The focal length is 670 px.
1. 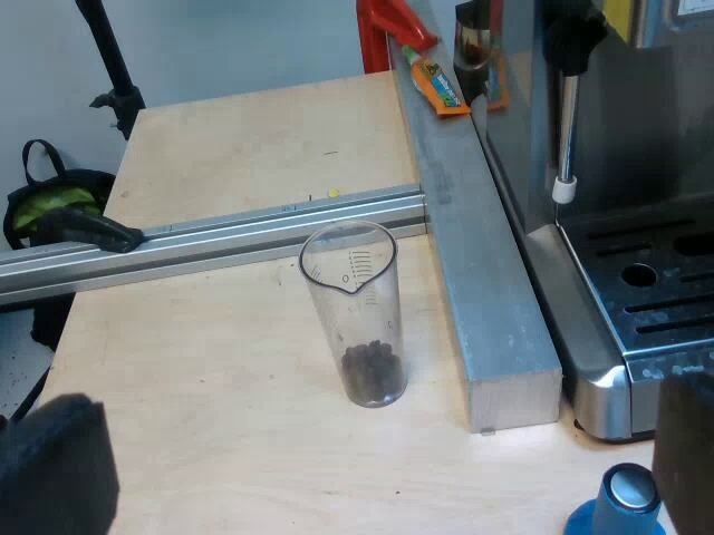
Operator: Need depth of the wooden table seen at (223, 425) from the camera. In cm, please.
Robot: approximately 42.6 cm
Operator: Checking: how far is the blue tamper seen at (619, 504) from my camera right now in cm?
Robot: approximately 26.3 cm
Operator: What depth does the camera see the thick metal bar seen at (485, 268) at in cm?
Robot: approximately 42.0 cm
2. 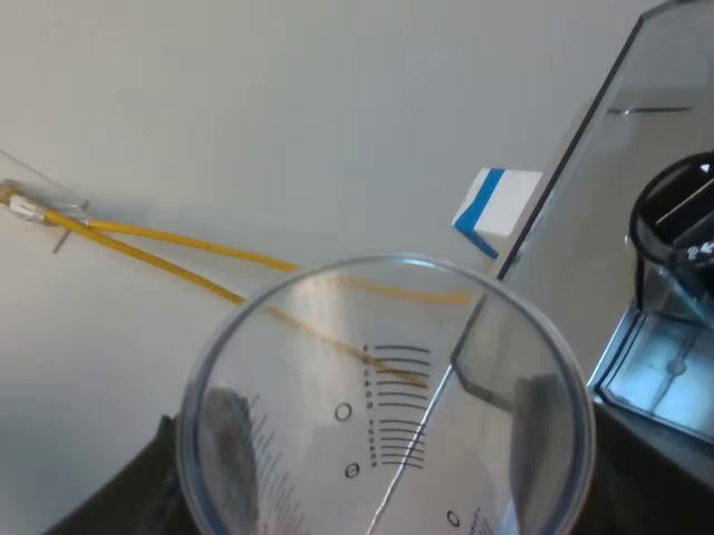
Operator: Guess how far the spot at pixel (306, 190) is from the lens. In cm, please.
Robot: approximately 88.7 cm
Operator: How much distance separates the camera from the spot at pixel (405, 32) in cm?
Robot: approximately 85.0 cm
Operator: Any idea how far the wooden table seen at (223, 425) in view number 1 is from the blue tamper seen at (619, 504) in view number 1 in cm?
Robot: approximately 24.8 cm
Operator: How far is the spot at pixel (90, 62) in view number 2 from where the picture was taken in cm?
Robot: approximately 78.4 cm
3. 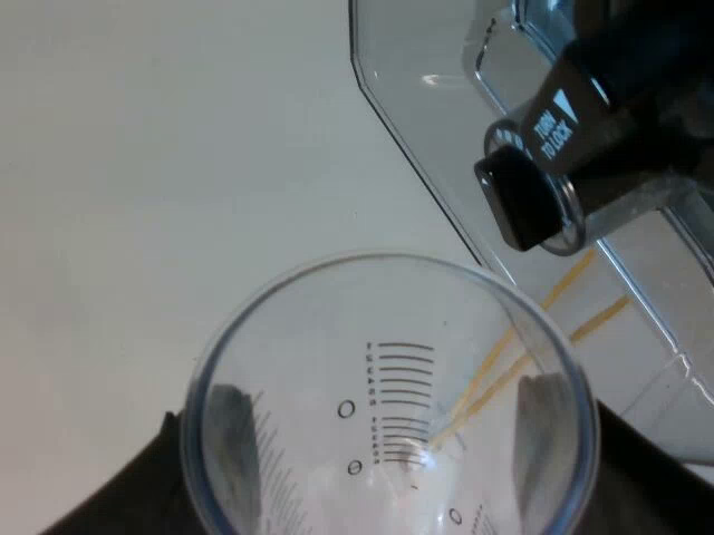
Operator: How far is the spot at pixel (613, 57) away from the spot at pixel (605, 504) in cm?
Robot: approximately 6.1 cm
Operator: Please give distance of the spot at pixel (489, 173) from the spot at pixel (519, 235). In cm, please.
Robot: approximately 1.5 cm
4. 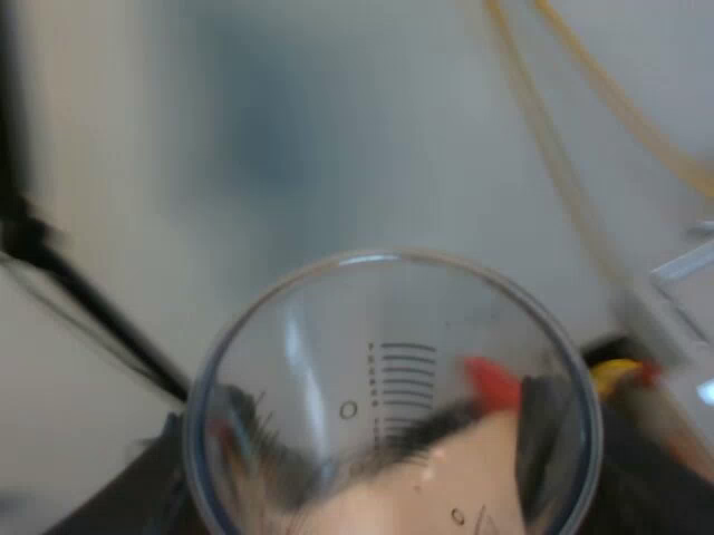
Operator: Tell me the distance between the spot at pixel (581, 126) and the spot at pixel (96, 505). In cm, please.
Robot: approximately 79.3 cm
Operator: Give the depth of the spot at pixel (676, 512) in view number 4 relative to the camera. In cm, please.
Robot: approximately 7.3 cm
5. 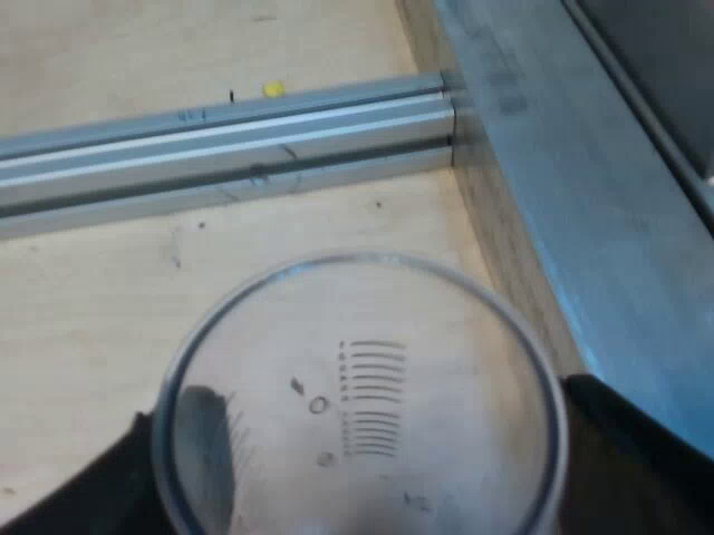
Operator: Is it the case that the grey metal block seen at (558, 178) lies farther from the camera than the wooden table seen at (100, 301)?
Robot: no
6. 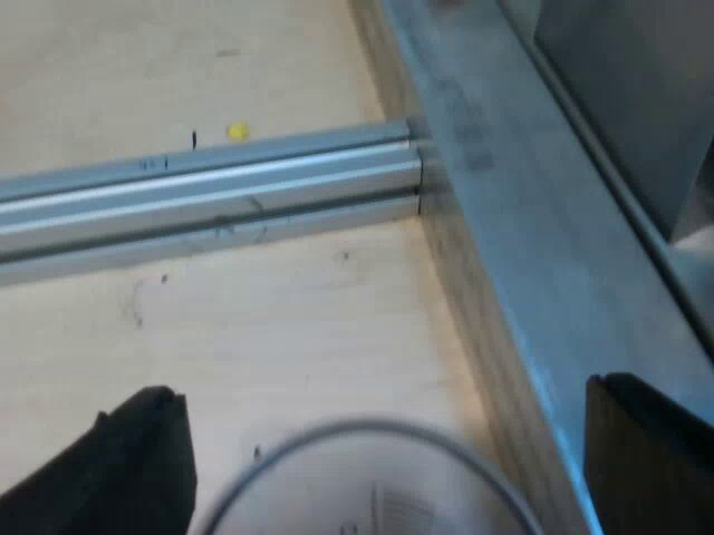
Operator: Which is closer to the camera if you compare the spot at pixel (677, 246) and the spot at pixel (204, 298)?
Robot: the spot at pixel (677, 246)
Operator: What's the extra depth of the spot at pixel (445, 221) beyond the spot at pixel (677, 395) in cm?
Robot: approximately 6.6 cm
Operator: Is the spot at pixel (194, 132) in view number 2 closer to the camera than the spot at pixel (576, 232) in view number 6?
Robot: no
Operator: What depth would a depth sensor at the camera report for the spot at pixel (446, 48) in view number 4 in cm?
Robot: approximately 75.2 cm
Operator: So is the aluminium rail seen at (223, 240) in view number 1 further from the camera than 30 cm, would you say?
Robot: yes
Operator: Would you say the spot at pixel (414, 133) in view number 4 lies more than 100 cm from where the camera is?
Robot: no
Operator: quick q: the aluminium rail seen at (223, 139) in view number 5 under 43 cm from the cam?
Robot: yes
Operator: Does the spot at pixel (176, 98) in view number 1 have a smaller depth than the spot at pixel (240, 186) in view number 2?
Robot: no
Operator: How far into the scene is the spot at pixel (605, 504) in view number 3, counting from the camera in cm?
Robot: approximately 8.3 cm
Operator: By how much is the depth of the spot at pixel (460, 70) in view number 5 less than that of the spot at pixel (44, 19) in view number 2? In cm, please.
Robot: 50.1 cm
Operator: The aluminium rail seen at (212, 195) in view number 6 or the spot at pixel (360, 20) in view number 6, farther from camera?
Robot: the spot at pixel (360, 20) in view number 6
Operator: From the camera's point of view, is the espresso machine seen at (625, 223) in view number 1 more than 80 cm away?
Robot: no
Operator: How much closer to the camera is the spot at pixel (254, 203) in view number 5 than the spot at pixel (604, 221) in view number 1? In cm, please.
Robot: 14.4 cm
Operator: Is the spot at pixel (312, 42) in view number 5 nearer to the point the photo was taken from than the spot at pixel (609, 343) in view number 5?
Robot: no
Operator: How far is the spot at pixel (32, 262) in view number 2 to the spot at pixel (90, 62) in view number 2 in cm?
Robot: approximately 24.2 cm
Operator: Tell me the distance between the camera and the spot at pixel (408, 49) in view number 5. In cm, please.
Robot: approximately 34.3 cm
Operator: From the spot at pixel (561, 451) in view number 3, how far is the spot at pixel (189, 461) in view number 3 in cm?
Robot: approximately 5.1 cm
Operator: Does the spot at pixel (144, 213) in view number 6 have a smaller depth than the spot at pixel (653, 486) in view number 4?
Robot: no
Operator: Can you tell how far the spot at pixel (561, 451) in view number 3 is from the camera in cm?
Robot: approximately 9.6 cm
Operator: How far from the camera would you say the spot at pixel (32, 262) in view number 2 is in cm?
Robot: approximately 80.4 cm
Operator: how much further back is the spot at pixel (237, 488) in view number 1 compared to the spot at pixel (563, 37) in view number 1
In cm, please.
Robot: approximately 5.2 cm
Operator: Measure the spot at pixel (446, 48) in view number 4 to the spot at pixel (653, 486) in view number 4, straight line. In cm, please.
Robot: approximately 73.3 cm
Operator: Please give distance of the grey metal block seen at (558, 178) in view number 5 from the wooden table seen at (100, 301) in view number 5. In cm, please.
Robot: approximately 16.9 cm
